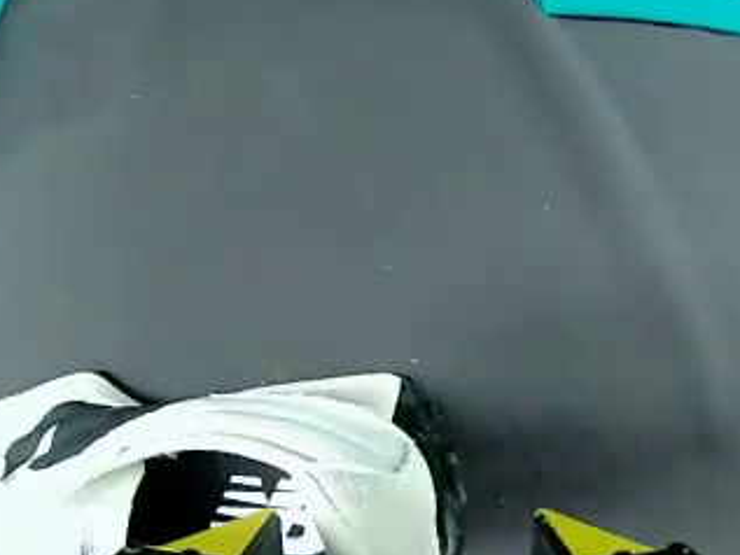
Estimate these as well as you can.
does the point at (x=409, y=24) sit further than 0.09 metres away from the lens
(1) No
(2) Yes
(2)
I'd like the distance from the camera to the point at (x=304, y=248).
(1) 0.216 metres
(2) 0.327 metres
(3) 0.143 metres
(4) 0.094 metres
(1)
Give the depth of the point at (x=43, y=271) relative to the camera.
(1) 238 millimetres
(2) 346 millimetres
(1)
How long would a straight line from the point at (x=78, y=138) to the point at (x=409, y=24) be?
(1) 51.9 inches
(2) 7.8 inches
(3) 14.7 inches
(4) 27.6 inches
(2)
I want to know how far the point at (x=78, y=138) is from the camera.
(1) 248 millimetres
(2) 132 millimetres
(1)
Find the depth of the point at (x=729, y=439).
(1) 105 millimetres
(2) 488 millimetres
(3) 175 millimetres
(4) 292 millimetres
(3)
